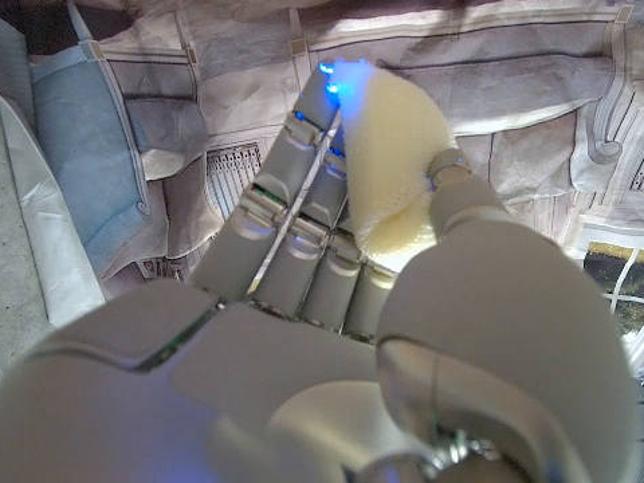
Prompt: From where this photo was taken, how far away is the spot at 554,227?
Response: About 0.663 m.

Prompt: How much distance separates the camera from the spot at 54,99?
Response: About 0.552 m.

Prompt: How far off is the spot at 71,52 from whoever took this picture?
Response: About 0.543 m.

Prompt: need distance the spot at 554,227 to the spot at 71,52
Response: About 1.007 m.

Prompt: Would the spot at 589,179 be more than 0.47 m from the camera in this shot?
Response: Yes.

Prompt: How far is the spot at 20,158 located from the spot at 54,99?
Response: About 0.113 m.

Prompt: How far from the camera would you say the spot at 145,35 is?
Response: About 0.544 m.

